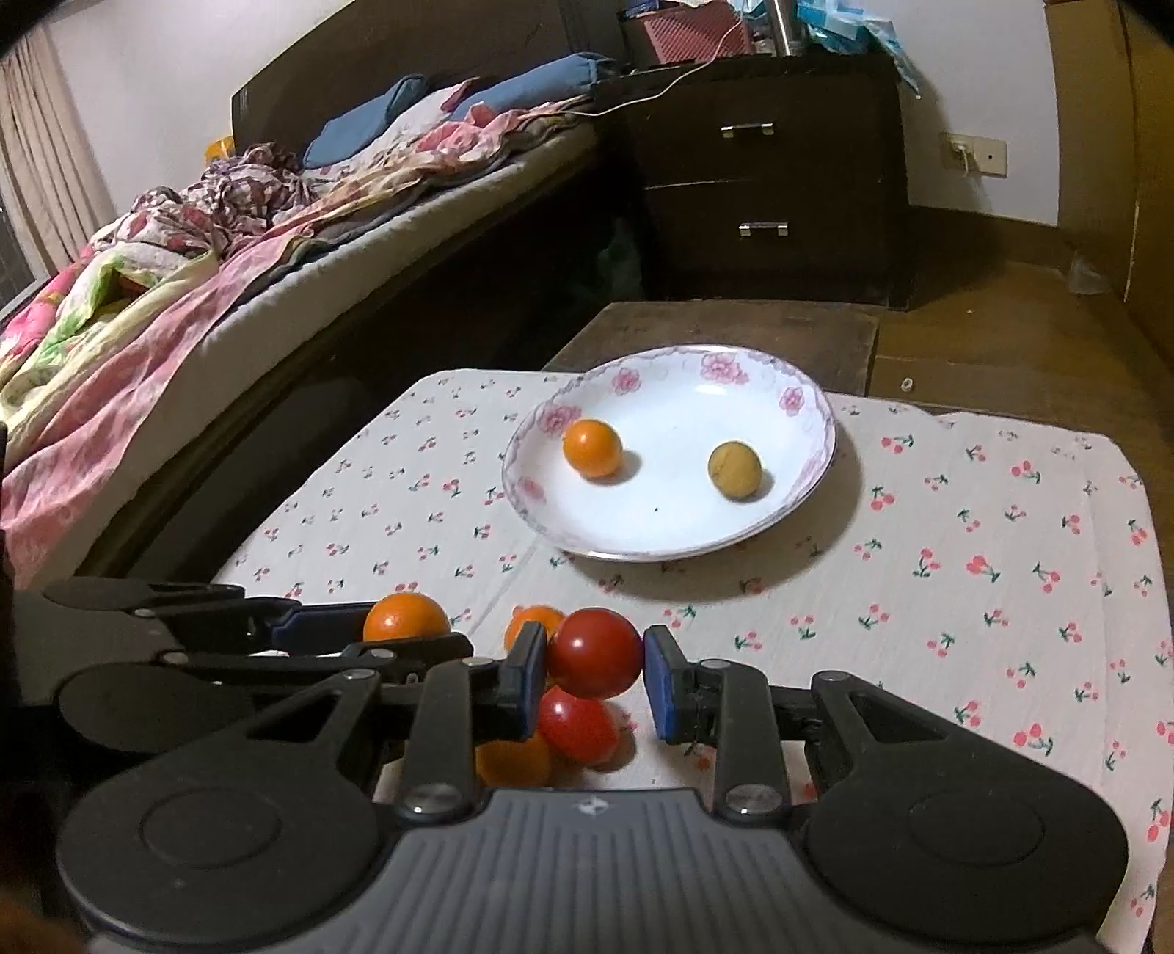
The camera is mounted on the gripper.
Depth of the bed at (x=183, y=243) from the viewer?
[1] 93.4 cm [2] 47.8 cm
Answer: 2
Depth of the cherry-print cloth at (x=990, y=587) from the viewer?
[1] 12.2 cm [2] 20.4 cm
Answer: 2
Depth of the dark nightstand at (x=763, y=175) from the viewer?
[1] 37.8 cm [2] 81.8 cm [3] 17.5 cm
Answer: 2
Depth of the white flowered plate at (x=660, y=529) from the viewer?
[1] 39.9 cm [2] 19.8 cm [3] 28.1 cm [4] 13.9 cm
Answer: 3
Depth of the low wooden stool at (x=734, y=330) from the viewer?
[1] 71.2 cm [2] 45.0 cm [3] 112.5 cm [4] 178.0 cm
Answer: 2
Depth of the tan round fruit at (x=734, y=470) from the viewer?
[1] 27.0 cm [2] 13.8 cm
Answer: 1
